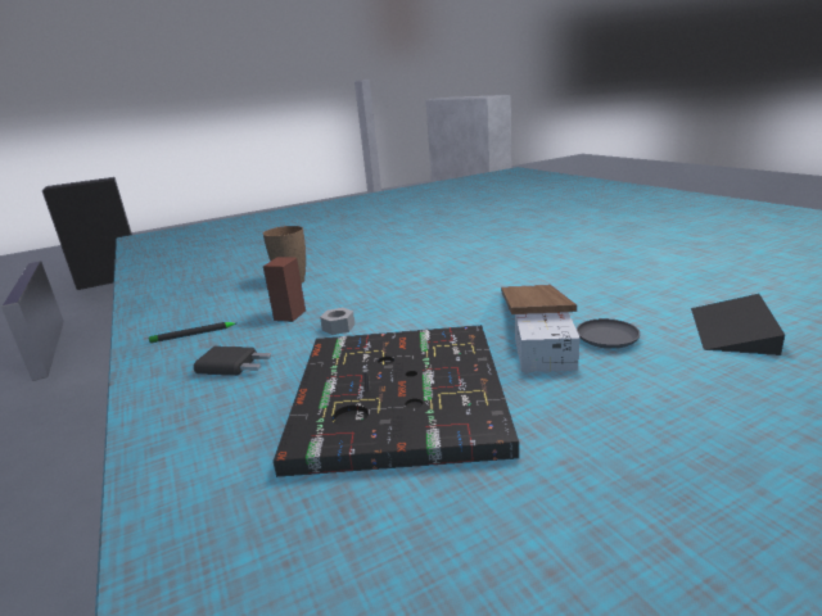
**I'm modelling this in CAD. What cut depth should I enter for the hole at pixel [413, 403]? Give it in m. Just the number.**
0.003

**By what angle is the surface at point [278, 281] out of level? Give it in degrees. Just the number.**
89

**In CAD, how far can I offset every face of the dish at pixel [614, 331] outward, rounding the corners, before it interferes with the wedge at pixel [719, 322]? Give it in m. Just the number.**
0.053

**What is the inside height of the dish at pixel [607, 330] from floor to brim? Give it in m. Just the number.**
0.007

